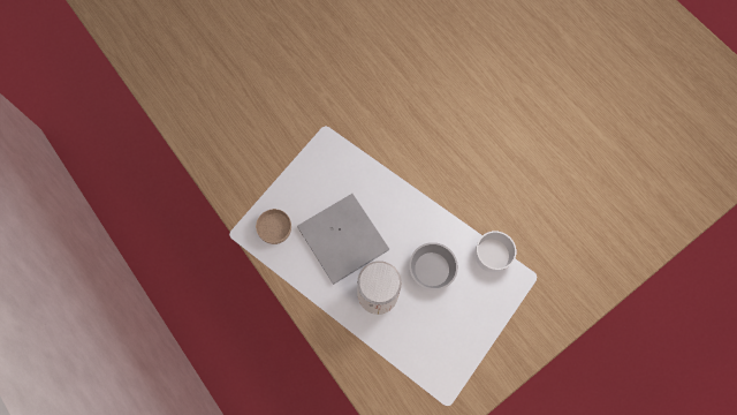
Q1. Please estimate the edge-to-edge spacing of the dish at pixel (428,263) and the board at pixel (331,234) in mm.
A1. 46 millimetres

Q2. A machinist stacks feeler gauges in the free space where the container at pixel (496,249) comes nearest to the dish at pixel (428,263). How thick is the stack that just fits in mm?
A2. 36 millimetres

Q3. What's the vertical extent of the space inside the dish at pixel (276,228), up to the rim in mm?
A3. 19 millimetres

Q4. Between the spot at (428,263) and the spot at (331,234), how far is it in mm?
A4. 190 millimetres

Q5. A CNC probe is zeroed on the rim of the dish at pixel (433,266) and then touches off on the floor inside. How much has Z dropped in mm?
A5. 26 millimetres

